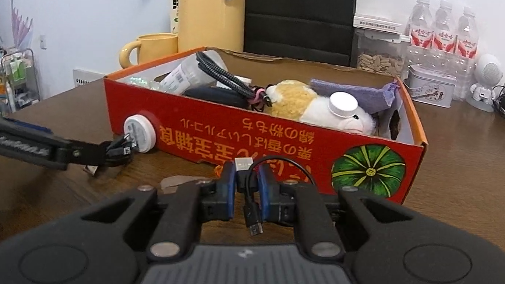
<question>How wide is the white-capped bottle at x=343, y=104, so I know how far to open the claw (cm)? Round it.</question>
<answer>3 cm</answer>
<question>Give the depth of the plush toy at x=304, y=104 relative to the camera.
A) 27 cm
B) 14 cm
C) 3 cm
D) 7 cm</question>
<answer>A</answer>
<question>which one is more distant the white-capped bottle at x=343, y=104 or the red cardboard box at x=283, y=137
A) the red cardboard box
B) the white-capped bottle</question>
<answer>B</answer>
